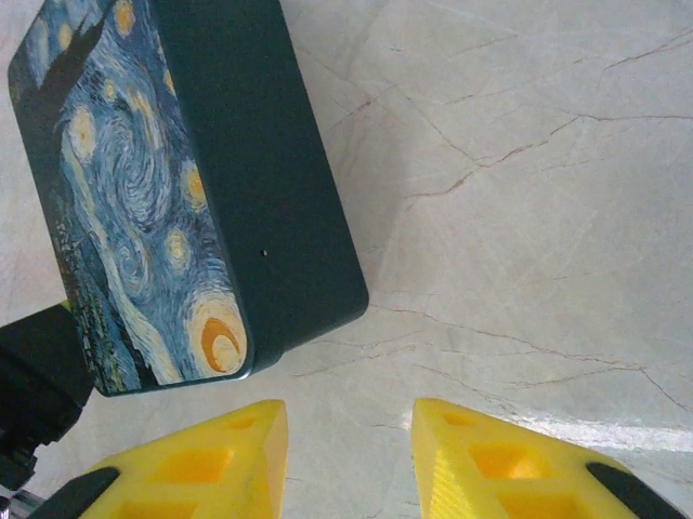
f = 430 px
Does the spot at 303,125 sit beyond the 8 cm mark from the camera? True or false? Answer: True
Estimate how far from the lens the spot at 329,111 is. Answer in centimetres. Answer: Looks like 19.6 cm.
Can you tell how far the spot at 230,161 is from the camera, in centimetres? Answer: I'd say 14.8 cm.
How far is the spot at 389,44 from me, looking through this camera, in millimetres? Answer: The camera is 175 mm from the spot at 389,44.
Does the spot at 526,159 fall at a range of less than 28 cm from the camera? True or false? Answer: True
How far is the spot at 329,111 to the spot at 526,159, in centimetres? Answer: It's about 9.0 cm.
